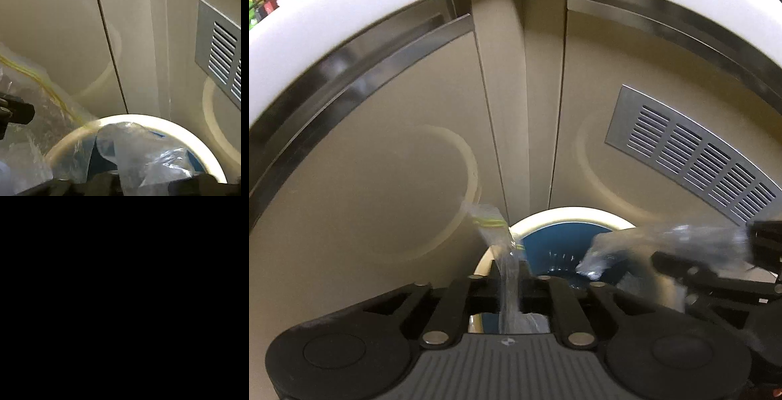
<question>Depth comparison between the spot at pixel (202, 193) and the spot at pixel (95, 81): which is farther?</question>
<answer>The more distant is the spot at pixel (95, 81).</answer>
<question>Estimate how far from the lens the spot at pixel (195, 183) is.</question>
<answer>I'd say 87 mm.</answer>
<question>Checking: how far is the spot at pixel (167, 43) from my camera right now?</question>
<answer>Maybe 316 mm.</answer>
